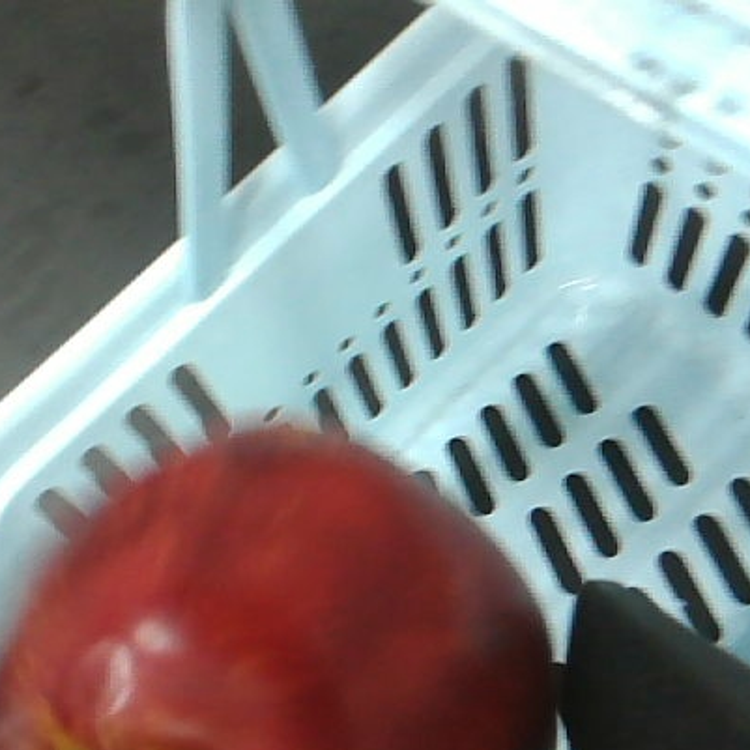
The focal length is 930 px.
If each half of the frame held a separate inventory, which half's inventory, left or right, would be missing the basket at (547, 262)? left
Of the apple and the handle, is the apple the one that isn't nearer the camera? no
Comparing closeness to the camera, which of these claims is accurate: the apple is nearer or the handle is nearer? the apple is nearer
